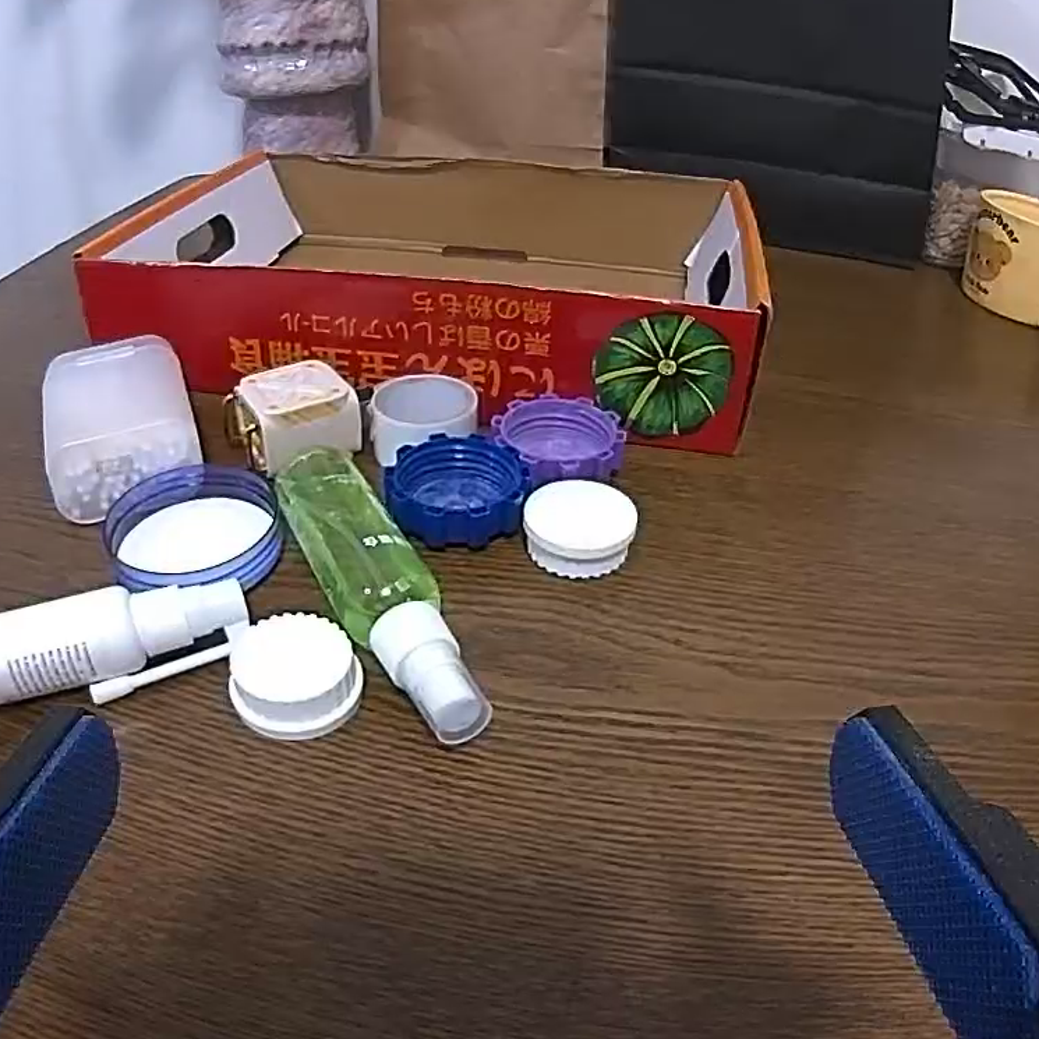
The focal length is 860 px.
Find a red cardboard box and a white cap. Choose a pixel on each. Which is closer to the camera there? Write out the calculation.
Red cardboard box: pixel (562, 322), depth ≈ 34.5 cm
White cap: pixel (416, 643), depth ≈ 23.6 cm
Compare the depths: 23.6 < 34.5
Closer: white cap
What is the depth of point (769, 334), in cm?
47.8
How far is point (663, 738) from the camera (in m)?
0.237
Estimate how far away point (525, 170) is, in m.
0.533
